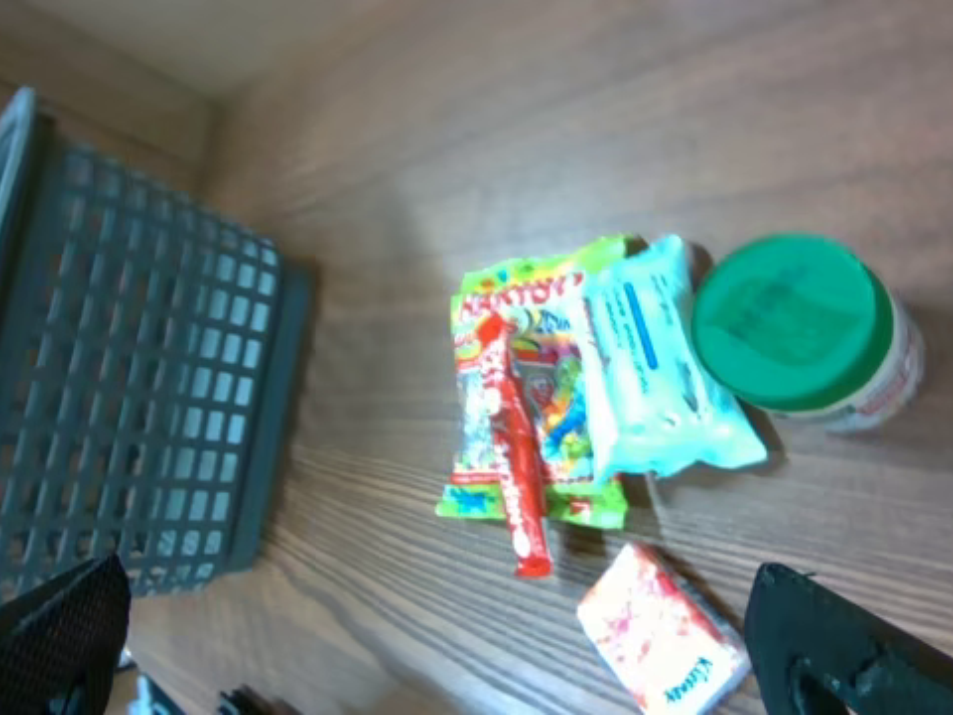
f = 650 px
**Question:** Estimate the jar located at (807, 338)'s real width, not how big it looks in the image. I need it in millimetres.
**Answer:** 60 mm

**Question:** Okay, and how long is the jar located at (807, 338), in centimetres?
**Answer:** 9 cm

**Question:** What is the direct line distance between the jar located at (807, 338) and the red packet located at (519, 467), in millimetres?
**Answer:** 176 mm

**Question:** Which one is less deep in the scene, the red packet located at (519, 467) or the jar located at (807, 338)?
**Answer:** the jar

